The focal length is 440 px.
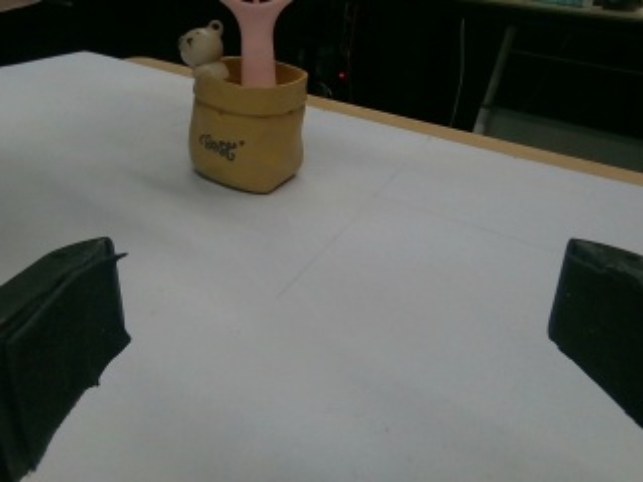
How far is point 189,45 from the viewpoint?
0.880 ft

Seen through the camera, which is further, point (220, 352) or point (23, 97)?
point (23, 97)

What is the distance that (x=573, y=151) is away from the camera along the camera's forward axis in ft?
5.033

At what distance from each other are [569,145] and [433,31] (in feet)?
2.055

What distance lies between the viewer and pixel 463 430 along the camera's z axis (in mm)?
175

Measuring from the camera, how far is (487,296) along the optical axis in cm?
24.4

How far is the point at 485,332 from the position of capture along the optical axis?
0.221 m

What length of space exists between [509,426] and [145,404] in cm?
14.5

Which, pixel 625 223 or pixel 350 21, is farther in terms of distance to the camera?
pixel 350 21

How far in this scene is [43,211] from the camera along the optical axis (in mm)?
267

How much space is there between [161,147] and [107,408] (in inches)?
9.80

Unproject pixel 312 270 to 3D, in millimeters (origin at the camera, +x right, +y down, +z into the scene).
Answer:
(-5, 16, 247)

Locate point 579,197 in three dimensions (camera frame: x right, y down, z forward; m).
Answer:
(0.202, -0.034, 0.351)

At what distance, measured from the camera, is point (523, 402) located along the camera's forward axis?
0.621ft

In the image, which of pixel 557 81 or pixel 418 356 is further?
pixel 557 81

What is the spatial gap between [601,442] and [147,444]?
0.175 meters

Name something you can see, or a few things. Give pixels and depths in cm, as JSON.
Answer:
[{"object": "pot", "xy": [248, 125], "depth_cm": 28.1}, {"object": "tiny bear", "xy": [201, 49], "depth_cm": 27.0}]

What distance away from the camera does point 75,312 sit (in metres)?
0.068
